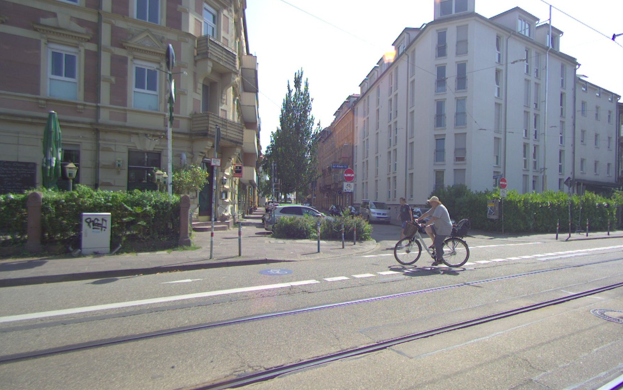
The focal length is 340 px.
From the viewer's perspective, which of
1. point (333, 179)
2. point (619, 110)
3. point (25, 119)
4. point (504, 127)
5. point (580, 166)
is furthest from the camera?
point (333, 179)

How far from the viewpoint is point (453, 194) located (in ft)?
78.7

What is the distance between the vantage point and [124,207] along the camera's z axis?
374 inches

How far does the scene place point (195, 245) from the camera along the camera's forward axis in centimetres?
1071

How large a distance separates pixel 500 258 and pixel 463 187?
18.0 m

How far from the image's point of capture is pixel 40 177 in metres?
11.6

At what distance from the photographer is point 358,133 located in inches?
1870

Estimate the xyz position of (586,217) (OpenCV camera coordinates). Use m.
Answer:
(18.90, 1.47, 22.96)

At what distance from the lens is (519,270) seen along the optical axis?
25.8 ft

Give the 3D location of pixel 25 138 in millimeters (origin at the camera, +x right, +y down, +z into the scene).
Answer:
(-10734, -2044, 13136)

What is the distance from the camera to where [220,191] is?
59.0 feet

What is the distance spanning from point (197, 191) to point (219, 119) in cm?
347

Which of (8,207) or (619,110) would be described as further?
(619,110)

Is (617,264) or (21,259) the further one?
(617,264)

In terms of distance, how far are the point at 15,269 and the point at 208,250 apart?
4.14m

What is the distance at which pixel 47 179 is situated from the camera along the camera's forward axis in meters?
11.6

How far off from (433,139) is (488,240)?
1468cm

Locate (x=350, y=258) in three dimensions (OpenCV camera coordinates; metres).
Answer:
(1.12, 1.72, 9.59)

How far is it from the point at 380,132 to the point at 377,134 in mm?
881

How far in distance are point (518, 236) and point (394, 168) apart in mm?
18122

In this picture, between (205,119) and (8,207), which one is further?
(205,119)

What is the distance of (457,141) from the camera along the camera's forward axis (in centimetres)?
2653

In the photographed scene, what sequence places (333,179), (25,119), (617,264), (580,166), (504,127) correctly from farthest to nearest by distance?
(333,179)
(580,166)
(504,127)
(25,119)
(617,264)
